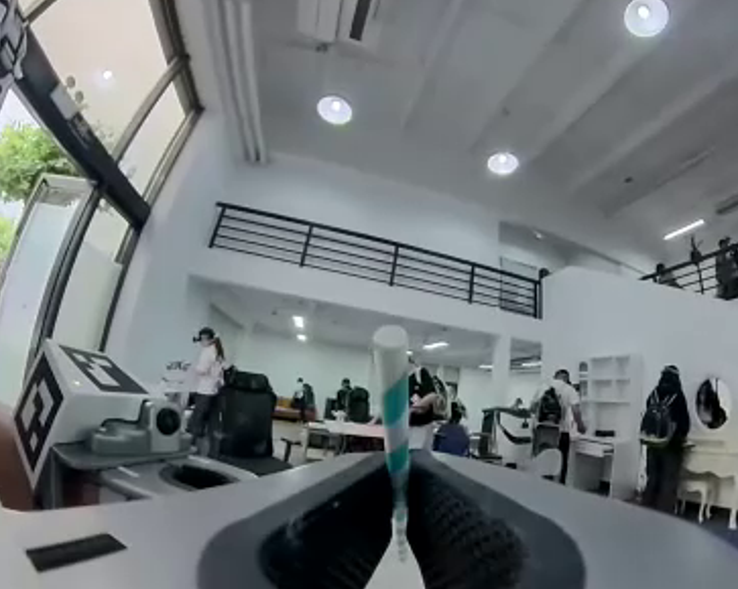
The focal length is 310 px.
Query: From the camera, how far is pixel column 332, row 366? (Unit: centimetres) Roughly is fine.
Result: 724 centimetres
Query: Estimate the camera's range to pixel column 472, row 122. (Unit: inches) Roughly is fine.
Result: 201 inches
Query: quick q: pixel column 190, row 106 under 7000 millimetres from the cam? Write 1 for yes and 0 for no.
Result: 1
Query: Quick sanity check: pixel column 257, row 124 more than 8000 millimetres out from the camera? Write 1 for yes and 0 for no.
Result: 0
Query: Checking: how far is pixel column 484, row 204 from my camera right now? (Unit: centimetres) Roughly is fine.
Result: 572 centimetres
